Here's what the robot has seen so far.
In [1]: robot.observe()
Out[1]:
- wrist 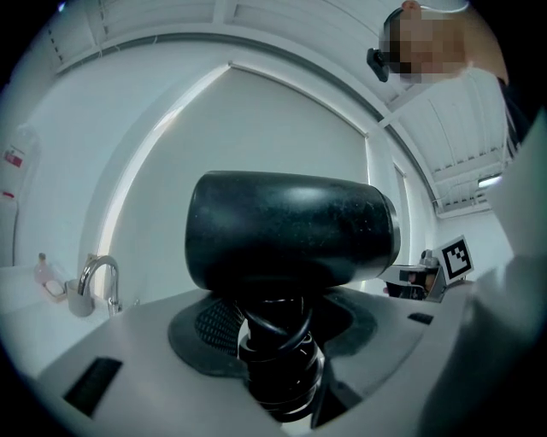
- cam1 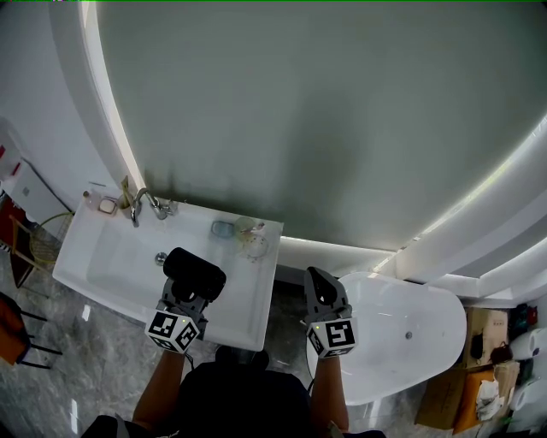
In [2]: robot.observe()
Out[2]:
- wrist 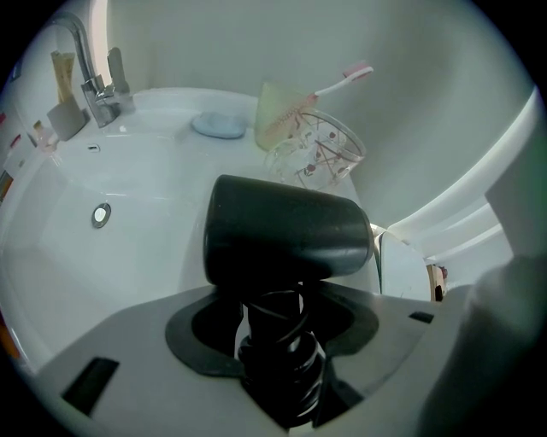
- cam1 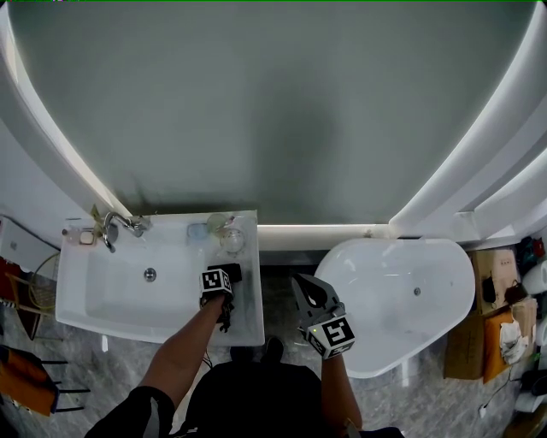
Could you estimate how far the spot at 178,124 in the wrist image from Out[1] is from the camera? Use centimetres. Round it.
52 cm or so.
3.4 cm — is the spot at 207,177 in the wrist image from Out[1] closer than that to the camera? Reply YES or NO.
NO
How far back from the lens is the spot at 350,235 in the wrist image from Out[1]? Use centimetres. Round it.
It's about 7 cm away.
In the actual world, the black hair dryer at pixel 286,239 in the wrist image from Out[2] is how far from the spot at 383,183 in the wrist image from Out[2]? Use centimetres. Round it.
Roughly 58 cm in a straight line.
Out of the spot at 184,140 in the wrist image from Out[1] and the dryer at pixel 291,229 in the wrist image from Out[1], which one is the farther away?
It would be the spot at 184,140 in the wrist image from Out[1].
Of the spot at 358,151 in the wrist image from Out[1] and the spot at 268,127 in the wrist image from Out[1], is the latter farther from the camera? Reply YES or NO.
NO
